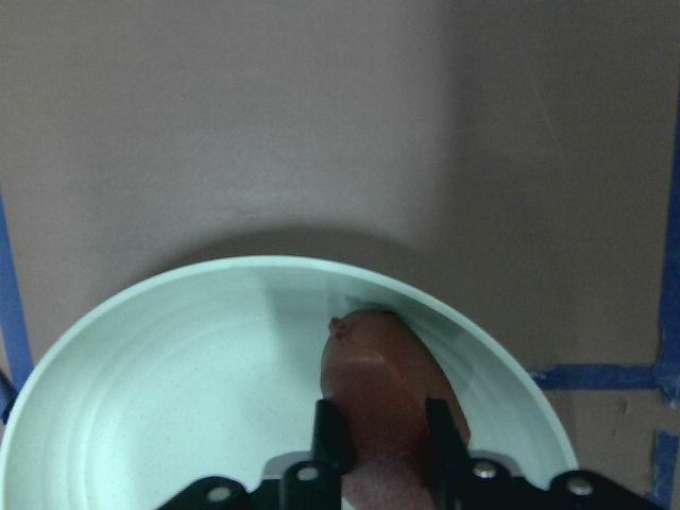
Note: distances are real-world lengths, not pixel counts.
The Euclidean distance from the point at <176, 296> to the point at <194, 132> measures six centimetres.
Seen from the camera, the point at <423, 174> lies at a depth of sixteen centimetres.
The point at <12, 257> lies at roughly eighteen centimetres from the camera.
